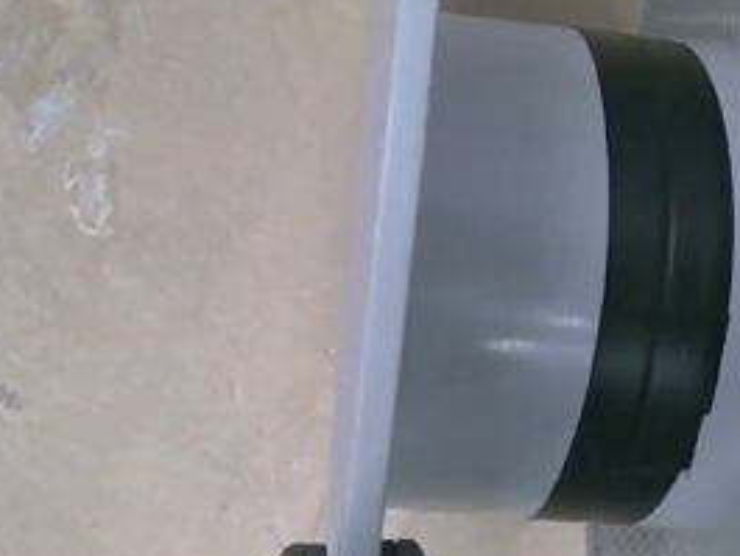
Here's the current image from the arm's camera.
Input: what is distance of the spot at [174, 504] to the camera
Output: 33.0 cm.
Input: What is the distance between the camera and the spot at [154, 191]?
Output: 31.9 cm.
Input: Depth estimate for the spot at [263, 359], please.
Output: 32.1 cm.
